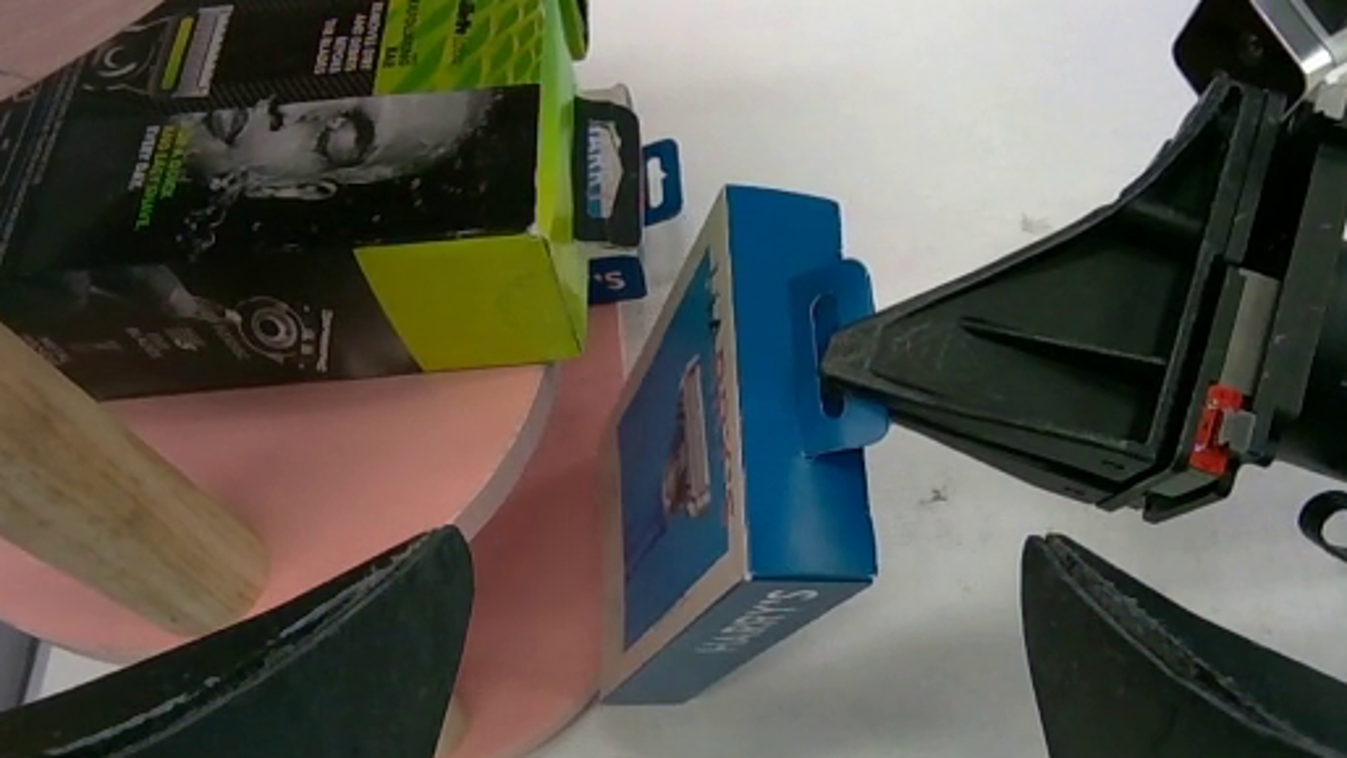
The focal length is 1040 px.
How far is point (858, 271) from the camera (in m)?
0.259
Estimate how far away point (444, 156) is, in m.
0.247
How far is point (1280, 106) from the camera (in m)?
0.240
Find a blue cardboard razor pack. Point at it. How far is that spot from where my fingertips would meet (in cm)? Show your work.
Where the fingertips would meet: pixel (748, 550), depth ≈ 14.9 cm
Blue cardboard razor pack: pixel (732, 470), depth ≈ 25.2 cm
Forward = object depth − fingertip depth = 25.2 − 14.9 = 10.3 cm
Right of the fingertips ≈ -0.7 cm
Down from the fingertips ≈ -0.8 cm
Straight-line distance = √(forward² + right² + down²) = √(10.3² + (-0.7)² + (-0.8)²) = 10.4 cm
